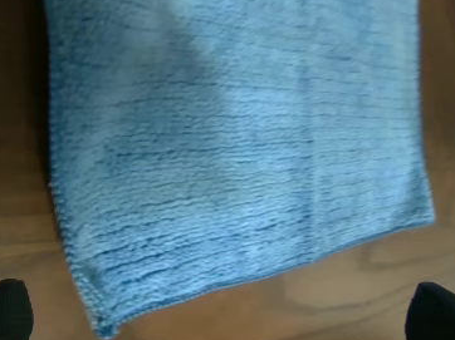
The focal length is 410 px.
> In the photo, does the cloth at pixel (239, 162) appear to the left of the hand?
no
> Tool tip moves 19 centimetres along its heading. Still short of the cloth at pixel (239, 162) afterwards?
no
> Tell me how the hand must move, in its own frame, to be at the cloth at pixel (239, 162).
right: 1.3 centimetres, down: 2.1 centimetres and forward: 11.5 centimetres
